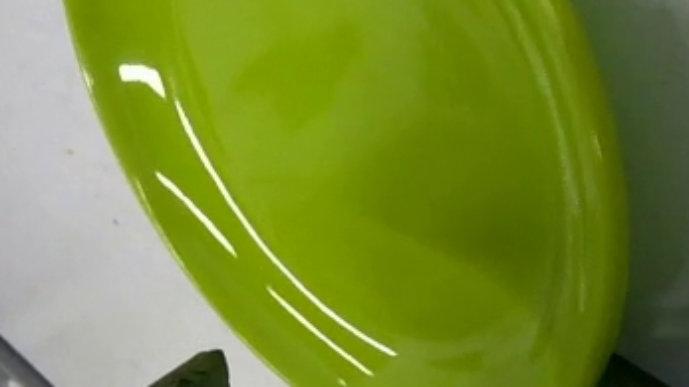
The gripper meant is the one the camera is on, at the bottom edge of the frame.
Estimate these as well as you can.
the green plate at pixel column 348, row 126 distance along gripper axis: 1.7 inches.
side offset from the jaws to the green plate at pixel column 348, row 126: Left 0.5 inches.
